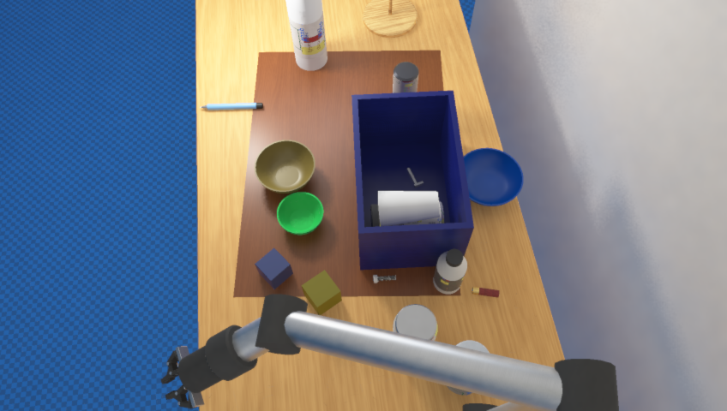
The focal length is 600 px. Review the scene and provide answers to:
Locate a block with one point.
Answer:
(273, 268)

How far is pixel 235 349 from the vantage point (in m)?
0.831

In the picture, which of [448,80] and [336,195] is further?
[448,80]

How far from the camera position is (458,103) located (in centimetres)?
136.6

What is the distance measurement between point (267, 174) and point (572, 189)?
2.443 feet

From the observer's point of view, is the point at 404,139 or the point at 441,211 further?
the point at 404,139

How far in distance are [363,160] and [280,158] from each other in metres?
0.180

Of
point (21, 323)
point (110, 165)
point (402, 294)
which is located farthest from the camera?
point (110, 165)

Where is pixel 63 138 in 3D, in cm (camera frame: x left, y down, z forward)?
(115.7, -26.0, 230.2)

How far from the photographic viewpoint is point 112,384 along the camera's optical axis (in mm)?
1863

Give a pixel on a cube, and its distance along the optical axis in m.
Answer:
[321,293], 1.100 m

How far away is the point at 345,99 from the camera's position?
1.374 metres

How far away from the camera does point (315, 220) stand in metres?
1.222

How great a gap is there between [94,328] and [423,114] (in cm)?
137.3

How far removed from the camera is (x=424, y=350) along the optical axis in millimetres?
705

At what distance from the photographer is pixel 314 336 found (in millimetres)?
778

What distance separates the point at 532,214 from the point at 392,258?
2.605 feet

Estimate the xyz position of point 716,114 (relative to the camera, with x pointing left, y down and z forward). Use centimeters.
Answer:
(-53.1, -13.8, 89.8)

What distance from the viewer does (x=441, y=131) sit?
1272 mm
